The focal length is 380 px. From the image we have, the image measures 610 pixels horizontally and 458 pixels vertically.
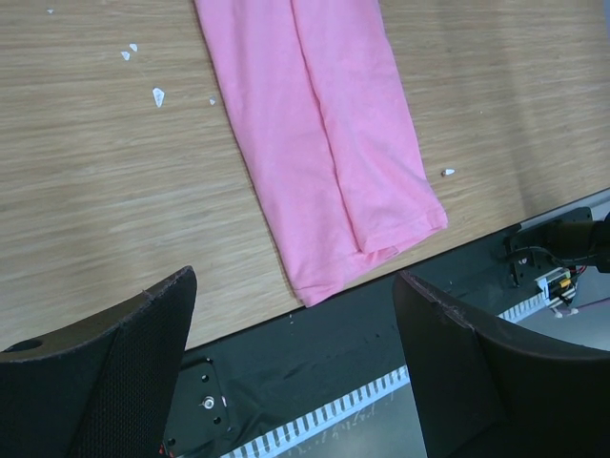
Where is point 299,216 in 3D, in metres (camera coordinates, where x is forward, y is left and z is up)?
(0.378, 0.006, 0.015)

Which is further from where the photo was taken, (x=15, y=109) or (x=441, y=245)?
(x=441, y=245)

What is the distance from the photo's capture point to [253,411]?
0.352 meters

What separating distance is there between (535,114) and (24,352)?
0.651 meters

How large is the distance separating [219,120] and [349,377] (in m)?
0.293

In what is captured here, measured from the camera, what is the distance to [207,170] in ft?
1.125

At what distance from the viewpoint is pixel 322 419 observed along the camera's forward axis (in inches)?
15.11

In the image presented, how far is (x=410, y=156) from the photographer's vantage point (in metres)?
0.439

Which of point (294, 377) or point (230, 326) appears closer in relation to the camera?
point (230, 326)

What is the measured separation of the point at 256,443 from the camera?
0.353m

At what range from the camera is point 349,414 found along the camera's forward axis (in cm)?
39.8

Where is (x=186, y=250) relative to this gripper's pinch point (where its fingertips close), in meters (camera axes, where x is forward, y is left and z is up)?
(0.184, 0.103, 0.001)

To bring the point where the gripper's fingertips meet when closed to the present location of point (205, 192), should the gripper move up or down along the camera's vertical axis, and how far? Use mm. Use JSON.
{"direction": "up", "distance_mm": 54}

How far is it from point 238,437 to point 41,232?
0.803ft

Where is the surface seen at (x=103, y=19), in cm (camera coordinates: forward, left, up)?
(30.9, 16.9, 17.6)

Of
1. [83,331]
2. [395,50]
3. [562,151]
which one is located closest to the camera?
[83,331]

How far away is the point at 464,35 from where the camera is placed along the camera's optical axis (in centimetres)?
49.0

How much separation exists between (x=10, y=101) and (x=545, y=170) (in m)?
0.647

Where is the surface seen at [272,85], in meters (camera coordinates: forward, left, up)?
(0.364, 0.033, 0.142)

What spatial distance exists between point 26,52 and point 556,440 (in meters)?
0.382

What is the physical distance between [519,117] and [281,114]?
0.374 m

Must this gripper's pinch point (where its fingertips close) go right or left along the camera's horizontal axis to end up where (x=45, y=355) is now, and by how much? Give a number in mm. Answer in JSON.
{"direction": "left", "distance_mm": 42}

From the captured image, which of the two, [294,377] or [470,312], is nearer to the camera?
[470,312]

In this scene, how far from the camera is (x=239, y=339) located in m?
0.351

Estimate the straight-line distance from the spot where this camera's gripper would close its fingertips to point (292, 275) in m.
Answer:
0.220

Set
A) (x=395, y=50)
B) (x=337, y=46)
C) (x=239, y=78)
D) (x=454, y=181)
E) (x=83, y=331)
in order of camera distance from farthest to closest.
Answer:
(x=454, y=181) > (x=395, y=50) > (x=337, y=46) > (x=239, y=78) > (x=83, y=331)

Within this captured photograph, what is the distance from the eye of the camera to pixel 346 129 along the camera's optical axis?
15.72 inches
